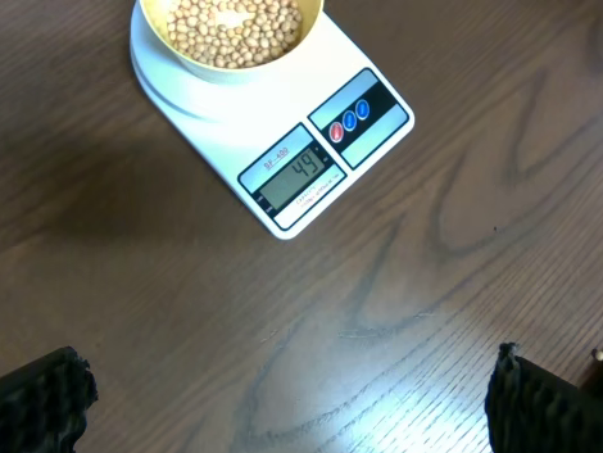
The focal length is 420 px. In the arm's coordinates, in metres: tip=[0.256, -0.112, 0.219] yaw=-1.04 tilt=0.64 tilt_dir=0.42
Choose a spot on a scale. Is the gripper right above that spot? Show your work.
Scale: pixel (291, 132)
Where the gripper would land: (267, 329)
Gap right in the picture ≈ 0.015 m
Gap up in the picture ≈ 0.150 m
Picture right, in the arm's axes = (cos(yaw), sin(yaw)) = (cos(-1.04), sin(-1.04)) = (0.506, -0.862)
Picture up, in the arm's axes = (-sin(yaw), cos(yaw)) = (0.862, 0.506)
Move = gap right × picture right + gap up × picture up = 0.015 × (0.506, -0.862) + 0.150 × (0.862, 0.506) = (0.137, 0.063) m
Target = tip + move = (0.256, -0.112) + (0.137, 0.063) = (0.393, -0.049) m
Distance to move = √(0.137² + 0.063²) = 0.151 m
Lined up (within 0.02 m)? 0.151 ≥ 0.02, so no
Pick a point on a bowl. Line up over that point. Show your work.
Bowl: pixel (208, 72)
Where the gripper would land: (267, 329)
Gap right in the picture ≈ -0.043 m
Gap up in the picture ≈ 0.166 m
Picture right, in the arm's axes = (cos(yaw), sin(yaw)) = (cos(-1.04), sin(-1.04)) = (0.506, -0.862)
Picture up, in the arm's axes = (-sin(yaw), cos(yaw)) = (0.862, 0.506)
Move = gap right × picture right + gap up × picture up = -0.043 × (0.506, -0.862) + 0.166 × (0.862, 0.506) = (0.121, 0.121) m
Target = tip + move = (0.256, -0.112) + (0.121, 0.121) = (0.377, 0.009) m
Distance to move = √(0.121² + 0.121²) = 0.171 m
Lined up already (within 0.02 m)? 0.171 ≥ 0.02, so no
